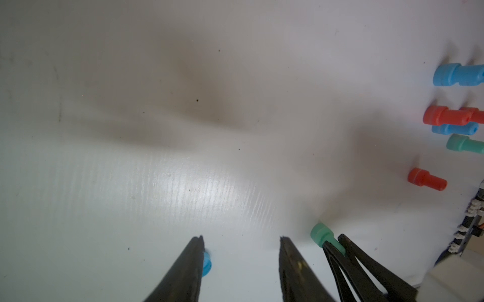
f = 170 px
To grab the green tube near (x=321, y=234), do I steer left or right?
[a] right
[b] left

a

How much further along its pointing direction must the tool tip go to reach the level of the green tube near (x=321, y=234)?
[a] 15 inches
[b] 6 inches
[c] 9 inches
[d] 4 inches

d

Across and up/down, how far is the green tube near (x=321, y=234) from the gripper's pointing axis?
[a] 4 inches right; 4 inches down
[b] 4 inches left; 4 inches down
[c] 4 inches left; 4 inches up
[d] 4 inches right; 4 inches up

a

